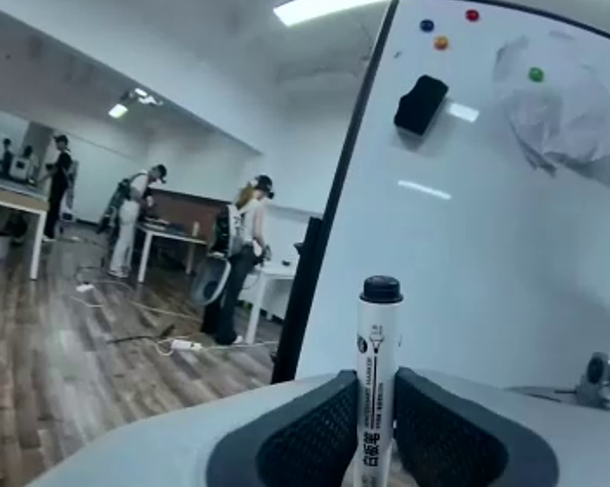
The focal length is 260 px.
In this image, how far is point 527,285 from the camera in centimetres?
30.6

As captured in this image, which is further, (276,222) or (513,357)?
(276,222)

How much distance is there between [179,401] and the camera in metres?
1.45

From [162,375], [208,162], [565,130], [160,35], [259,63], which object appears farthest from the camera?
[208,162]

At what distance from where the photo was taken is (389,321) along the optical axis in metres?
0.09

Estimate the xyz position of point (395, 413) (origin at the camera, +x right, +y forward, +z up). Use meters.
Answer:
(0.035, 0.093, -0.072)

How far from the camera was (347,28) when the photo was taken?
1.97 m

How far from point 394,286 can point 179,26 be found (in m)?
3.24

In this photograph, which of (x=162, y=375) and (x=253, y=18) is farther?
(x=253, y=18)

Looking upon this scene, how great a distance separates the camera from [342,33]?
2.05 m

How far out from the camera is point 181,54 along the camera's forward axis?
2.27m

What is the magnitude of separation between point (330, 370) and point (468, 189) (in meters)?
0.38

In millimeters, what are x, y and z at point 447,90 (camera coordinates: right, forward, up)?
(232, 362, 265)

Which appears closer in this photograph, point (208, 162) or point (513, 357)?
point (513, 357)

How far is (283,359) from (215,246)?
2537 millimetres

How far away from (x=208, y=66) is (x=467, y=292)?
3.19m

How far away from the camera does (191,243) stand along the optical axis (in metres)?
3.78

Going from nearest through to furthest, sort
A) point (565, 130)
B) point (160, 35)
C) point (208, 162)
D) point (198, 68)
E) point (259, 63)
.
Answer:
point (565, 130)
point (160, 35)
point (198, 68)
point (259, 63)
point (208, 162)

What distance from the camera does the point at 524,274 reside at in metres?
0.31

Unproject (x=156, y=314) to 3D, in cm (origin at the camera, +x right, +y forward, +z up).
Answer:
(-151.2, 255.2, -70.4)

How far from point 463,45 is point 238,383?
7.060 feet

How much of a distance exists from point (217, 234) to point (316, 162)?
4.349 ft

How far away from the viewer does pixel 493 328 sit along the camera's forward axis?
1.059 feet
